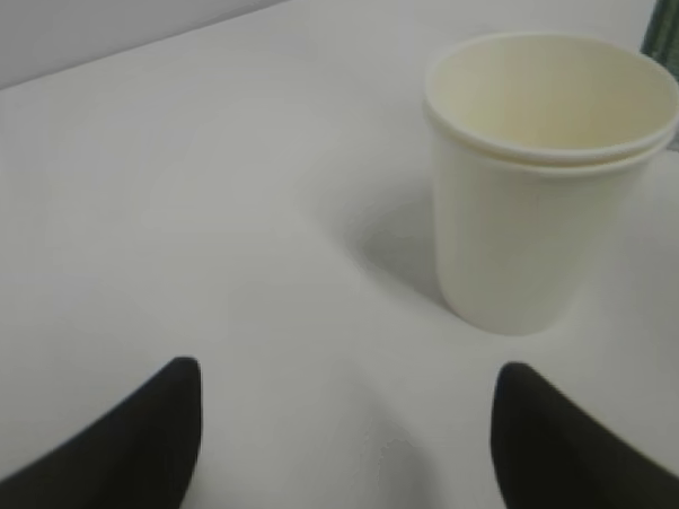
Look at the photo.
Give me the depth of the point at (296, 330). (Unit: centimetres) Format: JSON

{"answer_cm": 20.7}

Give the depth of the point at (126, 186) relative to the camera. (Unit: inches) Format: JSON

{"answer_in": 11.0}

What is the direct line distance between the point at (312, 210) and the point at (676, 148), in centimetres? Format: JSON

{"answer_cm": 16.8}

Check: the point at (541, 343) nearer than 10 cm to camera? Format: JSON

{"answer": false}

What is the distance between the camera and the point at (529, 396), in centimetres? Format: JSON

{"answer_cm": 10.1}

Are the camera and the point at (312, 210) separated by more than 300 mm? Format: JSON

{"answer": false}

